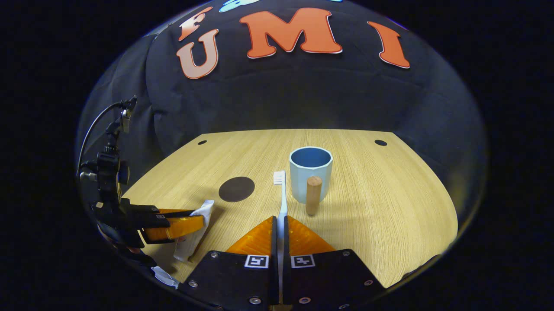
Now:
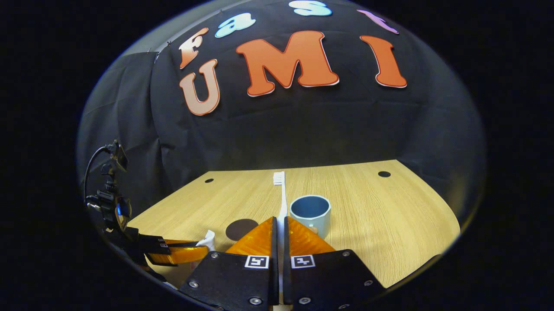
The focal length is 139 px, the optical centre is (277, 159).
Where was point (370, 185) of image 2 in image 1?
[367, 149]
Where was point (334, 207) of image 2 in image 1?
[333, 165]
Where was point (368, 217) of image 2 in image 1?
[366, 179]
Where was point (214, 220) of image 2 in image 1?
[207, 179]
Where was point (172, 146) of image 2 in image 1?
[165, 112]
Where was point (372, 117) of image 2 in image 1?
[371, 88]
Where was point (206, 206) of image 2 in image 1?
[199, 167]
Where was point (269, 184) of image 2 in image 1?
[265, 143]
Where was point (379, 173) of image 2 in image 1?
[375, 141]
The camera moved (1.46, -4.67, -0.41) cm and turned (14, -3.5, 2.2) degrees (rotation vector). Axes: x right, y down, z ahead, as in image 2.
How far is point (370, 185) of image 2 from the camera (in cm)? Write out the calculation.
Match in image 1: (367, 149)
Lens distortion: too large to triangulate
Estimated depth ≈ 38.0 cm
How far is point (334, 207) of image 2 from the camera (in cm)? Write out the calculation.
Match in image 1: (333, 165)
Lens distortion: too large to triangulate
Estimated depth ≈ 33.1 cm
